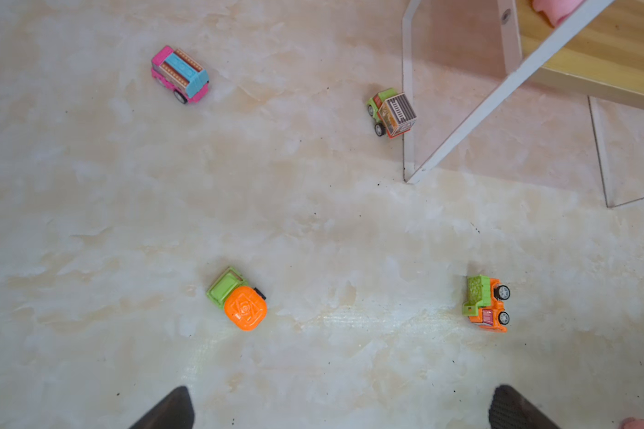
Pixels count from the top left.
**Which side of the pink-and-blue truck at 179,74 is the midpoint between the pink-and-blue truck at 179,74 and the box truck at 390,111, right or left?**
Right

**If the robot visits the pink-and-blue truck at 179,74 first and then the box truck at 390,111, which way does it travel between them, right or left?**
Right

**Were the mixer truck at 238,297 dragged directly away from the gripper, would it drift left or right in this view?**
Left

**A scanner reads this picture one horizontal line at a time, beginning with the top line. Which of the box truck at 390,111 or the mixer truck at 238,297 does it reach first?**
The box truck

